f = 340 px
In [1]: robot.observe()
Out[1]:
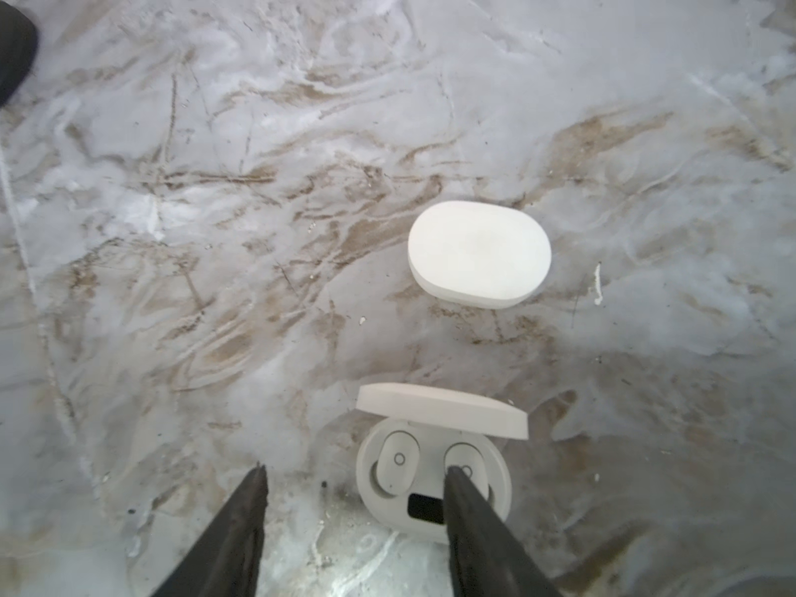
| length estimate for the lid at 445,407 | 56mm |
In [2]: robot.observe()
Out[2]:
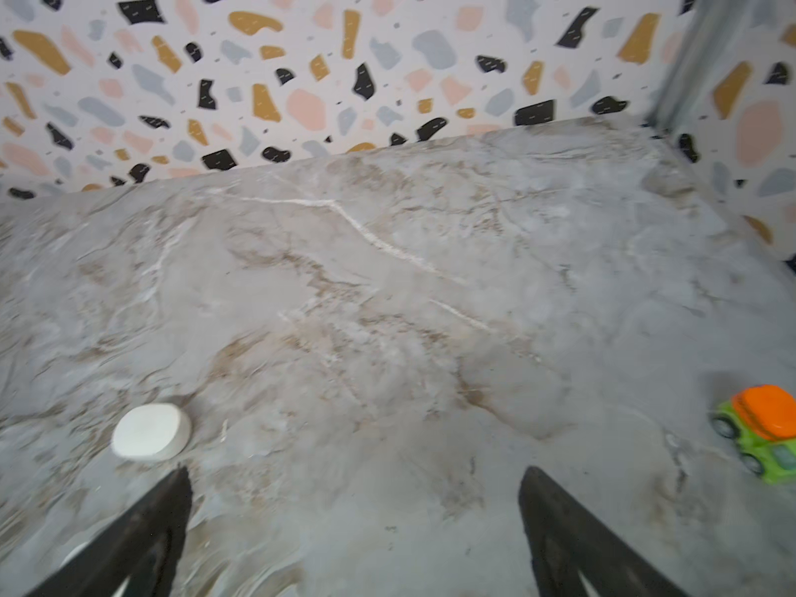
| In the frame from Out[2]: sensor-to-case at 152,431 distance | 276mm |
